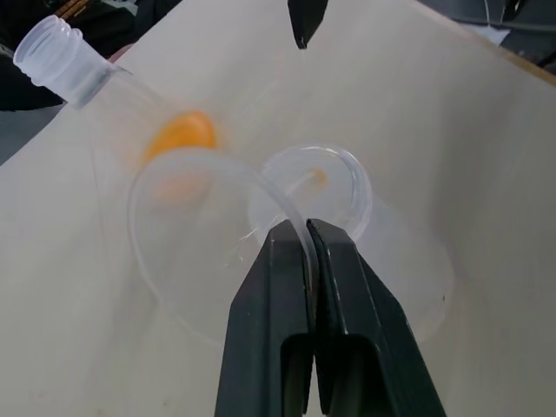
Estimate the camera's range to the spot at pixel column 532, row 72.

27.0 centimetres.

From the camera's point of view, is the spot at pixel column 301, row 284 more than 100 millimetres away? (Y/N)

N.

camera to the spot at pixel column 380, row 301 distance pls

6.4 centimetres.

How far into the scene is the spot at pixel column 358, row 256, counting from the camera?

7.2 centimetres.

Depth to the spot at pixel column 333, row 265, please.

6.9 centimetres.

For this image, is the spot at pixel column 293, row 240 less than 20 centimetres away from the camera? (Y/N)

Y.

